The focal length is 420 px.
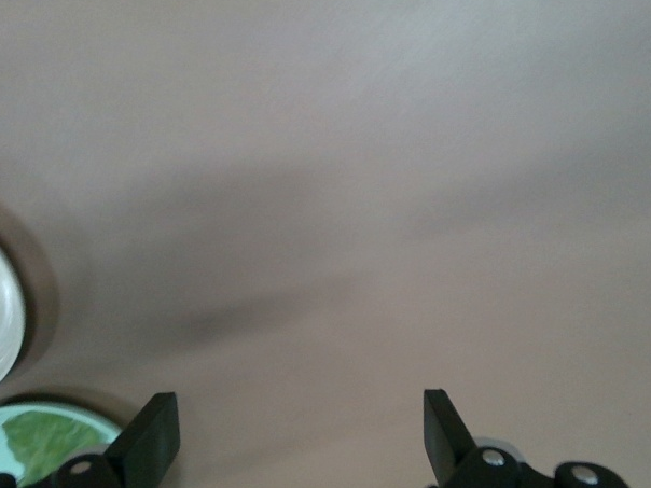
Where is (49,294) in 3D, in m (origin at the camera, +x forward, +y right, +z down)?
(0.354, -0.235, 0.043)

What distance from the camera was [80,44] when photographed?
29.6cm

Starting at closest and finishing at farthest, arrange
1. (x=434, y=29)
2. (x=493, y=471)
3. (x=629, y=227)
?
(x=493, y=471), (x=434, y=29), (x=629, y=227)

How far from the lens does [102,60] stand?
30.0cm

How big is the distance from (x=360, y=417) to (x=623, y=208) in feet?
1.003

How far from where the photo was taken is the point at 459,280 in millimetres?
368

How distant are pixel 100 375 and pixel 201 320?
0.110 m

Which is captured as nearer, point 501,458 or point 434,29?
point 501,458

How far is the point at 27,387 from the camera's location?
14.95 inches

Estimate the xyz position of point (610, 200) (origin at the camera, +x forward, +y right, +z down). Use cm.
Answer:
(35.1, 24.4, -3.7)

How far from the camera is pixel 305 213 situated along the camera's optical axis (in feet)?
1.122

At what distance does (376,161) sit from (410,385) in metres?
0.217

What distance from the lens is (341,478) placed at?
431 millimetres

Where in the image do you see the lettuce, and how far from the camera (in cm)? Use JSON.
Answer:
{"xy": [46, 443], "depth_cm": 37.9}

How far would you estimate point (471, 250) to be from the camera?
1.180 feet

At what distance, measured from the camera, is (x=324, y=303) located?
0.369m

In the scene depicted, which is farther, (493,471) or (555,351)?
(555,351)

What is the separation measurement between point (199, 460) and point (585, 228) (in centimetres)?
42.5
